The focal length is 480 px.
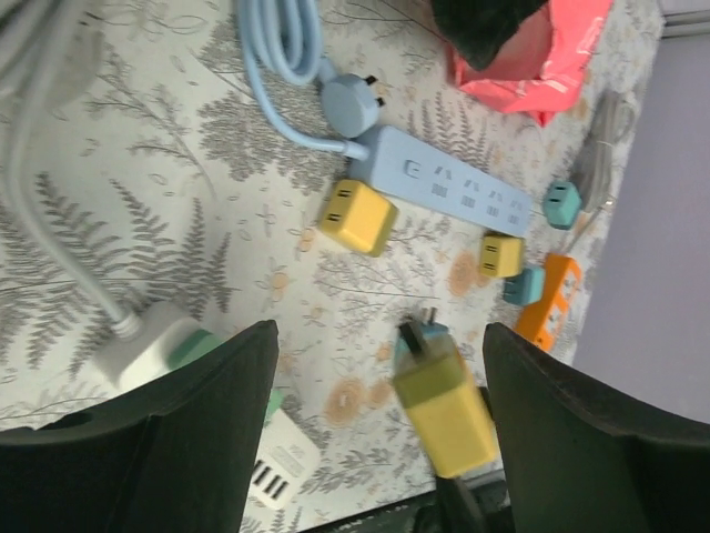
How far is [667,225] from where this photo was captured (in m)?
0.716

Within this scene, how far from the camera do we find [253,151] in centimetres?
28.9

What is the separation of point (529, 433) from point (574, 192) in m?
0.514

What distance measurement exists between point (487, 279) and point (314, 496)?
0.272m

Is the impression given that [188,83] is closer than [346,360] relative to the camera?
Yes

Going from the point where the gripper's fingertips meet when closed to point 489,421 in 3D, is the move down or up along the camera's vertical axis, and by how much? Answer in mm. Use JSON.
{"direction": "down", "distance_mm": 39}

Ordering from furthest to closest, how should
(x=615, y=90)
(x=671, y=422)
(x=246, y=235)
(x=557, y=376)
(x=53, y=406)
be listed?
(x=615, y=90)
(x=246, y=235)
(x=53, y=406)
(x=557, y=376)
(x=671, y=422)

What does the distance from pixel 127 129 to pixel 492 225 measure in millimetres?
308

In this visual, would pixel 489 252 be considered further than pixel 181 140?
Yes

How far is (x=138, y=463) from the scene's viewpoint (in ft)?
0.229

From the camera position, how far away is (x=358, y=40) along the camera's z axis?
0.324 meters

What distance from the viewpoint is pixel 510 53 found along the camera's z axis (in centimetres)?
37.6

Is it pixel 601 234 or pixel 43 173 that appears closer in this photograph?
pixel 43 173

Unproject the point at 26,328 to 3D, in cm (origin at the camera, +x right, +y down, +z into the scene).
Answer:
(-15.1, 2.9, 22.9)

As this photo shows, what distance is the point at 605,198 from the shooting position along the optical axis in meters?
0.581

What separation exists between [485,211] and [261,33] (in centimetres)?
24.5

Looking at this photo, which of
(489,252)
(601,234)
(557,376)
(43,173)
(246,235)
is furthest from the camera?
(601,234)

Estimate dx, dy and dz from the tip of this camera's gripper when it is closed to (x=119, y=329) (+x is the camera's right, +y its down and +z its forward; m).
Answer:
(-0.124, 0.011, 0.094)

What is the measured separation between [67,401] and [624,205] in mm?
804

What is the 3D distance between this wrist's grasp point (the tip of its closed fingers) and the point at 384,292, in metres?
0.245

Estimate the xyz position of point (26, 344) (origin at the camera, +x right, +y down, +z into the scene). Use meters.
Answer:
(-0.152, 0.036, 0.230)

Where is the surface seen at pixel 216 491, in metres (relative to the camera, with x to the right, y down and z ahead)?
(-0.029, 0.047, 0.101)

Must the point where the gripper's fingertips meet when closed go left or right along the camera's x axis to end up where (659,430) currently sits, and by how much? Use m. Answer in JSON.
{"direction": "right", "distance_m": 0.036}

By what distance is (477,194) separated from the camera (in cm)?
40.7

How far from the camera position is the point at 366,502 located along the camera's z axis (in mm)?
435

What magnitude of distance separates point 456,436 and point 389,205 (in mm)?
195

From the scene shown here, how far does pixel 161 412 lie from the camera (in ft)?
0.264
